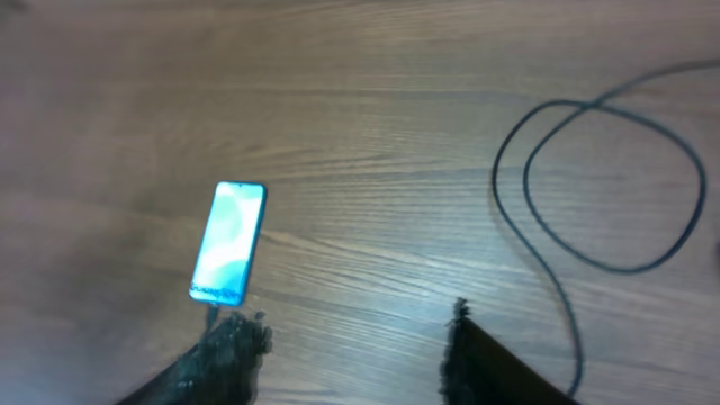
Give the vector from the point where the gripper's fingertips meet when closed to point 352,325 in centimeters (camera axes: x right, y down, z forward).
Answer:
(-0.5, 10.8, 32.1)

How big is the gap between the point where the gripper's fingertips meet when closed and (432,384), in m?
0.335

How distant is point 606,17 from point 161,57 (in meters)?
0.672

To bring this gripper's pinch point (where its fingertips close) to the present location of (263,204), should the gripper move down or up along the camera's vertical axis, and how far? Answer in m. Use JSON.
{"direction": "up", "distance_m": 0.030}

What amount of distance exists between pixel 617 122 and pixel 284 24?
19.13 inches

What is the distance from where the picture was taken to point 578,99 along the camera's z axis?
0.438 m

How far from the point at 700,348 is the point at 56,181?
86.1cm

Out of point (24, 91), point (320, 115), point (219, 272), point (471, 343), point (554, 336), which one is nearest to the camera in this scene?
point (471, 343)

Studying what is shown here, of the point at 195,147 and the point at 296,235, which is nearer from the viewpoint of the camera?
the point at 296,235

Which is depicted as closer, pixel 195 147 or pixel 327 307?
pixel 327 307

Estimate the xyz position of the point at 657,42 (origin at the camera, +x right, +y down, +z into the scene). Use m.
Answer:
(0.364, -0.192, 0.438)

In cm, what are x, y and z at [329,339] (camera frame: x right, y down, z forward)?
(-3.2, 15.8, 41.7)

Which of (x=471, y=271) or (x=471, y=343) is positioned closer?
(x=471, y=343)

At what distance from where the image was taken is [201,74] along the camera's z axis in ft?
1.918

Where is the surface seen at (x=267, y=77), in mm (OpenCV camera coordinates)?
(-136, -188, 553)

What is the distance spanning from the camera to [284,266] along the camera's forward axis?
0.455m

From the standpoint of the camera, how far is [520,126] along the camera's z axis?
0.444m

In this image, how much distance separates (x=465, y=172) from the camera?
1.448 ft

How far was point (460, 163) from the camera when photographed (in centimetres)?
44.6

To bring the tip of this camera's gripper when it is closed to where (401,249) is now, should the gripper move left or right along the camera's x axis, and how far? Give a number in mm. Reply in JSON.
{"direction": "right", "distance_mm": 52}

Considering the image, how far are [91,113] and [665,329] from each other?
841 mm

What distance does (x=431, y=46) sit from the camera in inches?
19.93

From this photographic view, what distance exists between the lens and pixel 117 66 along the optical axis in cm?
63.6

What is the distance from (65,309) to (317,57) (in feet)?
1.670

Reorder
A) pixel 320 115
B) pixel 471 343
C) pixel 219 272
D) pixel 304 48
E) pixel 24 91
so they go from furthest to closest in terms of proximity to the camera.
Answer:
pixel 24 91, pixel 304 48, pixel 320 115, pixel 219 272, pixel 471 343

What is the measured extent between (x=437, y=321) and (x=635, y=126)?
1.041 ft

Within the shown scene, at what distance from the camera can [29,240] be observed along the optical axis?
561 millimetres
